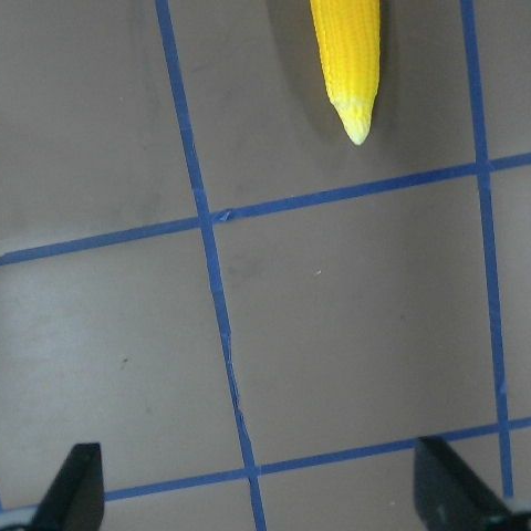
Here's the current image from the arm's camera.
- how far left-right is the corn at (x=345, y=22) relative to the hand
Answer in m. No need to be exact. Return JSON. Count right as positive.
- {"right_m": 0.08}
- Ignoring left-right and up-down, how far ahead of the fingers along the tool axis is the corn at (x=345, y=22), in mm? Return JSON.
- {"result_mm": 226}
